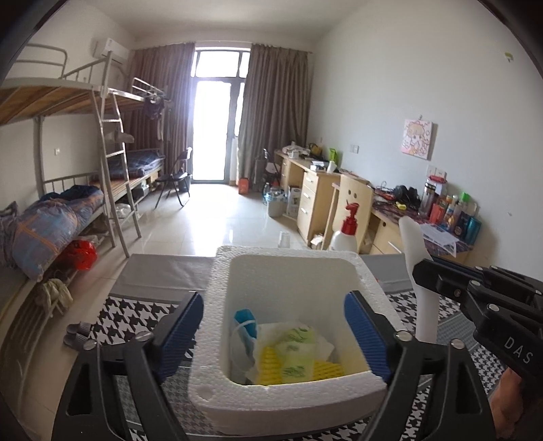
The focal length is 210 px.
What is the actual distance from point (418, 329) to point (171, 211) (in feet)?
9.038

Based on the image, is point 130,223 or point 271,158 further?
point 271,158

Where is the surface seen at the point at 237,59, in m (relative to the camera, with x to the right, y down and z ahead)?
(-0.615, -2.898, 2.908)

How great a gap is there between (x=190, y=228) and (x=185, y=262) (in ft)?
5.986

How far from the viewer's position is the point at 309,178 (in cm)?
198.1

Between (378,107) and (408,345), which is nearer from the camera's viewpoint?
(408,345)

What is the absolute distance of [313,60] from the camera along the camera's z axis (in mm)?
2953

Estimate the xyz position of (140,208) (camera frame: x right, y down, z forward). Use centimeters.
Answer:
(-180.1, -20.2, 247.5)

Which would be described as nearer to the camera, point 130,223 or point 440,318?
point 440,318

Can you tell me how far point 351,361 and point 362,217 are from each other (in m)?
1.020

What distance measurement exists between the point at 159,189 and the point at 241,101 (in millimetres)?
2035

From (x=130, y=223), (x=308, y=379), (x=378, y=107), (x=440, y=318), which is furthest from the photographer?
(x=130, y=223)

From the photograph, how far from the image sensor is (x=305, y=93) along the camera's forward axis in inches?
127.35

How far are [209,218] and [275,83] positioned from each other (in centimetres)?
259.1

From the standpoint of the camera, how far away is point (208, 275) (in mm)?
418

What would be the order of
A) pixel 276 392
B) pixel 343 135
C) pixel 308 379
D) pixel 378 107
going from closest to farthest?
pixel 276 392
pixel 308 379
pixel 378 107
pixel 343 135

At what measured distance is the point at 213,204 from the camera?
9.320ft

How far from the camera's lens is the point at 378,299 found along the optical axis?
17.3 centimetres

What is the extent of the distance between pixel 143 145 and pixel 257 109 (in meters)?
2.083

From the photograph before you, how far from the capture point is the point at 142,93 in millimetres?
1880

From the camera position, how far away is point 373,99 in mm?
1685

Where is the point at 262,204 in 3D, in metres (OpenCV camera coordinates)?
(-0.135, -0.233, 3.026)

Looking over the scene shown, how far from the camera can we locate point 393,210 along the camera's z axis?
1049mm
